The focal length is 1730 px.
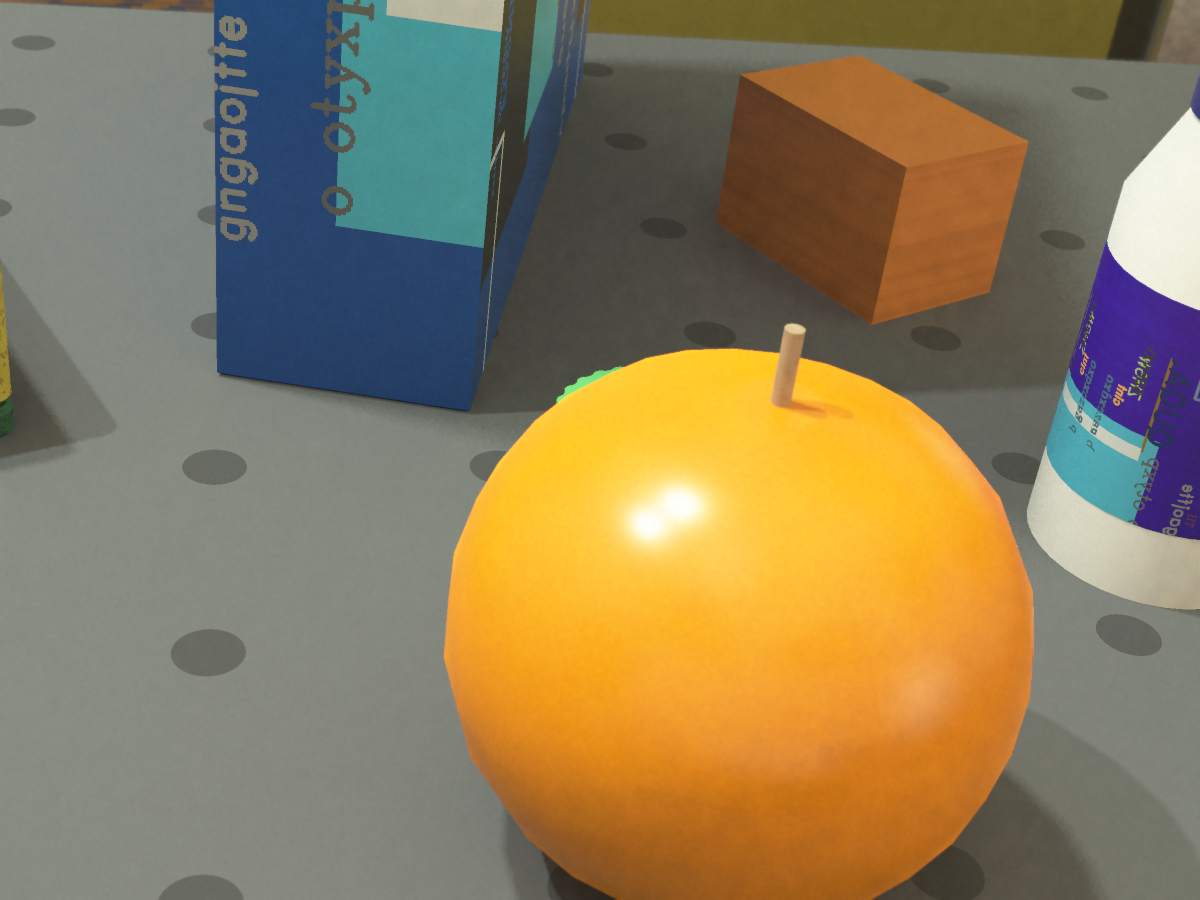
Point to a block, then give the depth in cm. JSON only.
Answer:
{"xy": [868, 185], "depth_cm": 37.4}

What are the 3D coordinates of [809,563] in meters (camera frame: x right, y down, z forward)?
(0.023, 0.013, 0.194)

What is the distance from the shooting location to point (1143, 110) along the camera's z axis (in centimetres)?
52.1

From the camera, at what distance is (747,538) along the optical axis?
0.20m

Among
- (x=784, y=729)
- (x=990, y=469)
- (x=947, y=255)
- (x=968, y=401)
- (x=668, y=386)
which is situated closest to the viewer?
(x=784, y=729)

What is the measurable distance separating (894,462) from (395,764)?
0.297ft

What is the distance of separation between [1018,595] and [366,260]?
5.97 inches

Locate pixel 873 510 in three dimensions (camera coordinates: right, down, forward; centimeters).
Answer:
(3.1, 0.7, 19.9)

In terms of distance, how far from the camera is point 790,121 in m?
0.39

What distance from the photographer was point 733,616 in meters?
0.19

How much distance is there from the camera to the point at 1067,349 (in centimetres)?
38.4

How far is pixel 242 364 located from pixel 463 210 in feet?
0.18

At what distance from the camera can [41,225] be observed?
1.244ft

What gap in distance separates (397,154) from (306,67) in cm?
2.1

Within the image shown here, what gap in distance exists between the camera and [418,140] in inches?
11.99

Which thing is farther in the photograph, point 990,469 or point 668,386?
point 990,469

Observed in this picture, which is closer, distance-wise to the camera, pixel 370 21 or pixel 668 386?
pixel 668 386

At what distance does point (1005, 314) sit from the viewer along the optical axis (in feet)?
1.30
